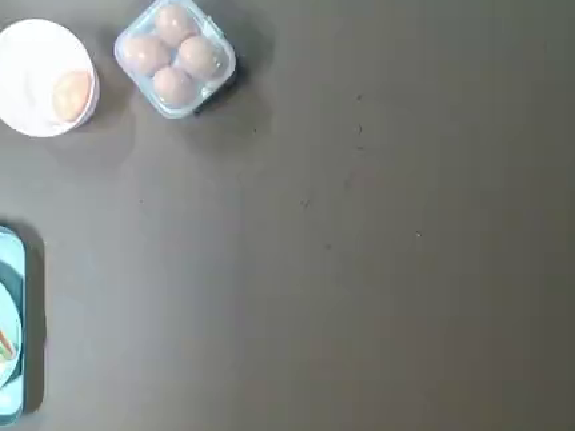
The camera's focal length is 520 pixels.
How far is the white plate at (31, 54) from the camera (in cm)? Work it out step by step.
True size ≈ 12.1 cm
Opposite edges: (12, 24), (65, 131)
Size in the image = √((65 − 12)² + (131 − 24)²) = 119 px
Depth = focal length × true size ÷ size in the image = 520 × 12.1 ÷ 119 = 52.9 cm
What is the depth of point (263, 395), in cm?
63.3
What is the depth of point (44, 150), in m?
0.60
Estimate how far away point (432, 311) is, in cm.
61.0
